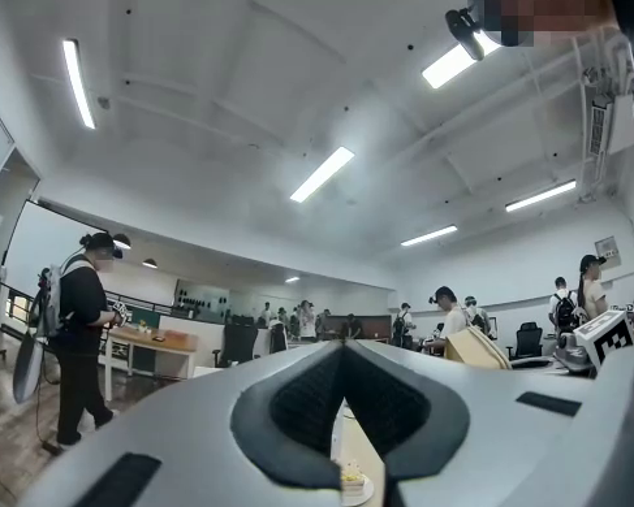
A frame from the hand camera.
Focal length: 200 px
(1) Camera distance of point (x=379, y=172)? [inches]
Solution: 121 in
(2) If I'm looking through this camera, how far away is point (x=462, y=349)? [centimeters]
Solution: 28 cm
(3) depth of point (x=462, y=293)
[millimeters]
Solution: 3949 mm
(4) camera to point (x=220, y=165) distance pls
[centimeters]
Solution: 349 cm
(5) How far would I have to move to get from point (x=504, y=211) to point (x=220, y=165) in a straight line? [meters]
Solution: 6.01 m
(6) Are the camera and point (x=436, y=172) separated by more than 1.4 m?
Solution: Yes
